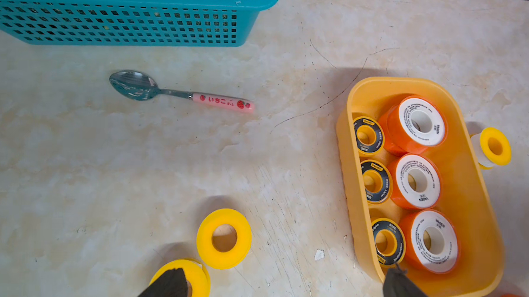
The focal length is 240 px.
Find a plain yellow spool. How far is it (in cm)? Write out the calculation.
Location: (221, 260)
Endpoints: (197, 239), (251, 239)
Size in the image = 251 − 197 = 54 px
Actual size ≈ 5.6 cm
Distance from the camera = focal length × actual size ÷ size in the image = 240 × 5.6 ÷ 54 = 24.9 cm
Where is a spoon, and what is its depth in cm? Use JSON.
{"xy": [130, 82], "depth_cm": 28.5}
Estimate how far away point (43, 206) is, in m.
0.249
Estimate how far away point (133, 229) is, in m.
0.257
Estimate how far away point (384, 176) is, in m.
0.311
